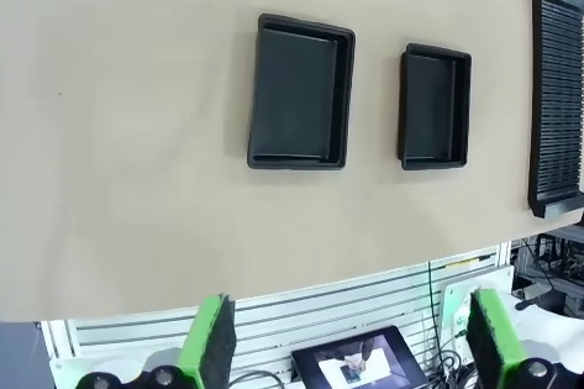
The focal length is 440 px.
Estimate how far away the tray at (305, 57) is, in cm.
57.4
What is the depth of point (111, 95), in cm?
46.0
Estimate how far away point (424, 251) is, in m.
0.742
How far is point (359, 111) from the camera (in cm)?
64.0
